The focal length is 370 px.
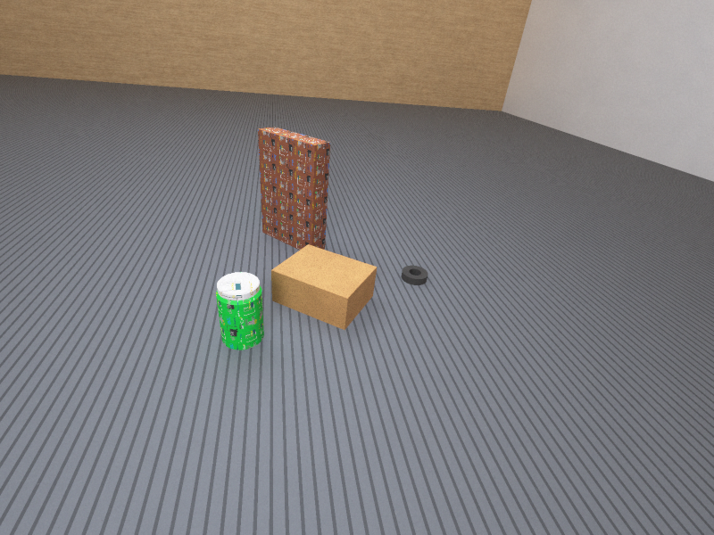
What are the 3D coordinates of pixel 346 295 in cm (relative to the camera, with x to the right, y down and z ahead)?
(-2.0, 5.6, 73.3)

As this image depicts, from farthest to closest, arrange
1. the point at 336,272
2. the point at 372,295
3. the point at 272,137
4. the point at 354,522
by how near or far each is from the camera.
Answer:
the point at 272,137 → the point at 372,295 → the point at 336,272 → the point at 354,522

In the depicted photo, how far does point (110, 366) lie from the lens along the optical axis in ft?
2.079

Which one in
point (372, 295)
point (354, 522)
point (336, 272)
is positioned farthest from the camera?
point (372, 295)

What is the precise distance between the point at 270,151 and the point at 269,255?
0.275 meters

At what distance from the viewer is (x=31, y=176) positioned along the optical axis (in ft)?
4.332

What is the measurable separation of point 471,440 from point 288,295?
0.449 metres

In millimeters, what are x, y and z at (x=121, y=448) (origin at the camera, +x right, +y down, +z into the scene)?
(-329, 254, 515)

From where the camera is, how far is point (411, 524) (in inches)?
18.34

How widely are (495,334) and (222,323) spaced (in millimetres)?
563

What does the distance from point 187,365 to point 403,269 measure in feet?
1.810

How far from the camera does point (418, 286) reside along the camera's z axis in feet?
3.073

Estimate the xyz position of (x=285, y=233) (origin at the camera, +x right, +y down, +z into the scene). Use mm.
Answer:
(-205, -98, 1051)

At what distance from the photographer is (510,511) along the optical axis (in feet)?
1.609

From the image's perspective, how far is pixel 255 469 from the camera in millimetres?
507

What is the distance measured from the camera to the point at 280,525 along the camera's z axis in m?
0.452

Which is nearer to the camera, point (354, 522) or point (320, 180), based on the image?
point (354, 522)

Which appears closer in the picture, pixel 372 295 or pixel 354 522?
pixel 354 522

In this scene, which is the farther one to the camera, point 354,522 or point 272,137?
point 272,137

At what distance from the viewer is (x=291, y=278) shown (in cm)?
77.2

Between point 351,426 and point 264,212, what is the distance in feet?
2.274

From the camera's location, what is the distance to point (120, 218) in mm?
1111

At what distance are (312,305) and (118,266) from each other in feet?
1.663
